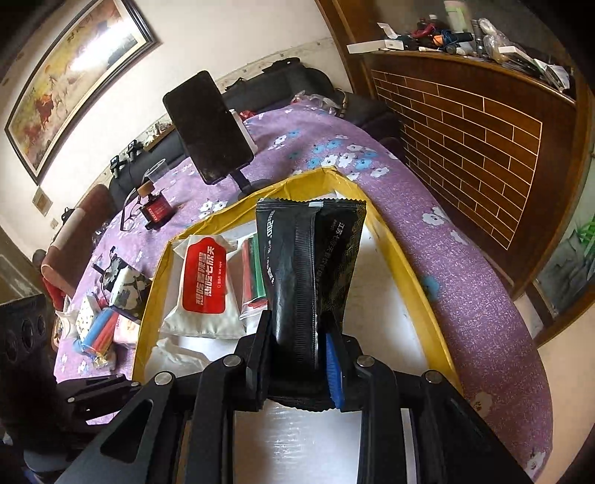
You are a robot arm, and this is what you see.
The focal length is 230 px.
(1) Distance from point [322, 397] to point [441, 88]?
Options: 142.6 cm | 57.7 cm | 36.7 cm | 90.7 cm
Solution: 90.7 cm
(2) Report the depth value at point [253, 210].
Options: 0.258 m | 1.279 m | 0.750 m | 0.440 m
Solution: 0.258 m
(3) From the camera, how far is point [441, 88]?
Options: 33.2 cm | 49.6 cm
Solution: 49.6 cm
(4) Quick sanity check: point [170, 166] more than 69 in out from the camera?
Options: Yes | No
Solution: No
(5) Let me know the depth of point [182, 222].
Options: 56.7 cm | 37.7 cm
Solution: 37.7 cm
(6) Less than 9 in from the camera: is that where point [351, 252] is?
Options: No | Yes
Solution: Yes
